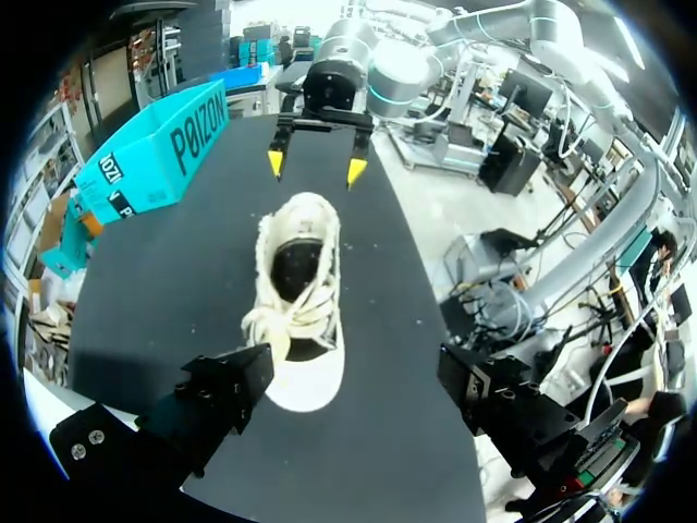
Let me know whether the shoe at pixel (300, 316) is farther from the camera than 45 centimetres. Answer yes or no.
no

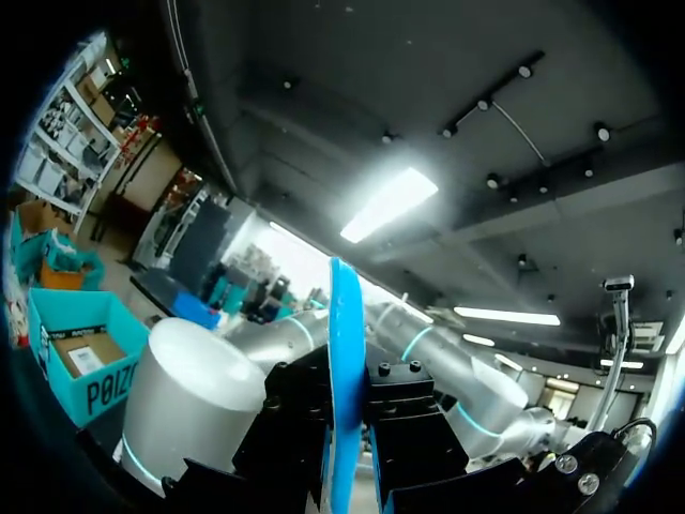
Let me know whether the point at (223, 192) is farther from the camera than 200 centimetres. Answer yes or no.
yes

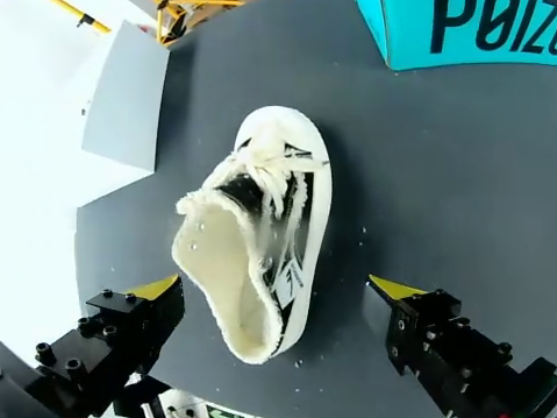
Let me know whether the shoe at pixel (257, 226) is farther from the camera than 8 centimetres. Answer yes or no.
yes

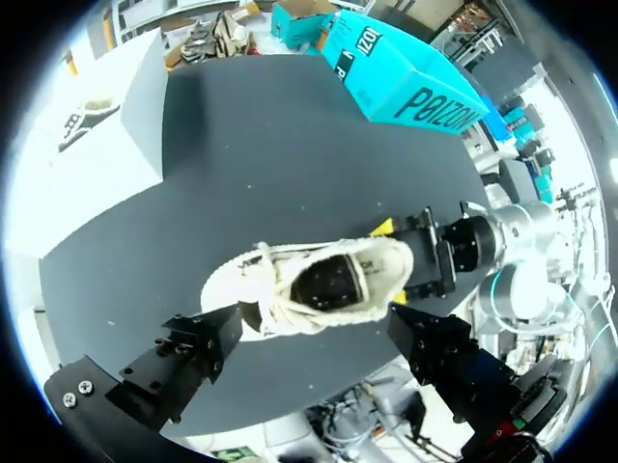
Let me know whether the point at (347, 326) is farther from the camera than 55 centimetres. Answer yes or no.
no

